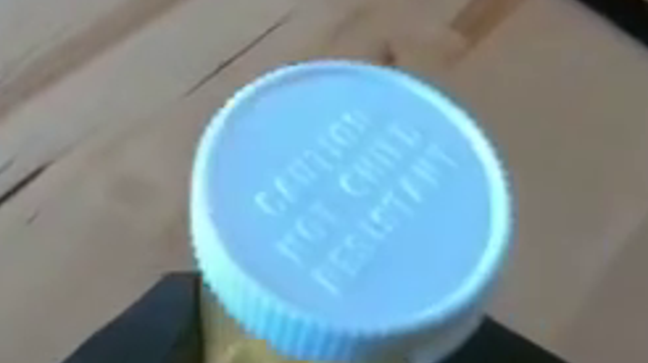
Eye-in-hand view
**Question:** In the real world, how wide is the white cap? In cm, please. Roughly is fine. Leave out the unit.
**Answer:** 3

